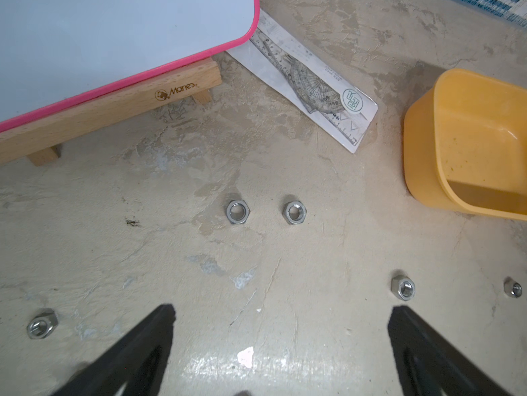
Question: Looking at the gripper, is the yellow storage box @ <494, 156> off to its left or its right?
Answer: Right, as far as I can tell.

Question: Which way, and how far, should the hand shift sideways to be centered on the wooden stand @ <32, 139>?
Answer: Approximately 185 millimeters to the left.

Question: gripper to the small nut @ <296, 205>: go left or go right?
Answer: Right, judging by the image.

Question: if the hand moves 200 millimeters straight ahead, does it still fall short of the wooden stand
True or false?
Answer: false

Question: Up or down relative to the camera picture to get the arm pointing at the wooden stand?
Answer: Should be up.

